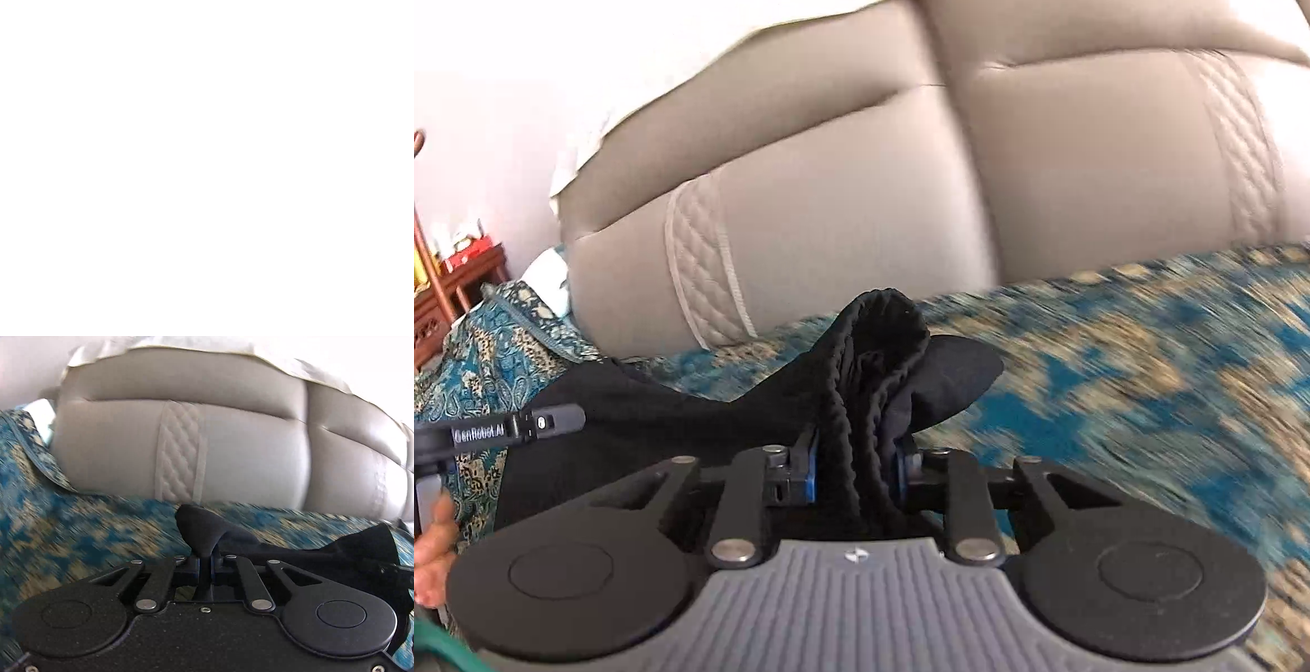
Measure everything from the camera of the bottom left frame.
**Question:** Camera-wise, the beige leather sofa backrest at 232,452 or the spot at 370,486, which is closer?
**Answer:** beige leather sofa backrest at 232,452

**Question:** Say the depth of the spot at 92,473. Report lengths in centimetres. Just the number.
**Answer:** 38.0

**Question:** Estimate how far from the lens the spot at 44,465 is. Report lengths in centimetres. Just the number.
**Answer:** 30.9

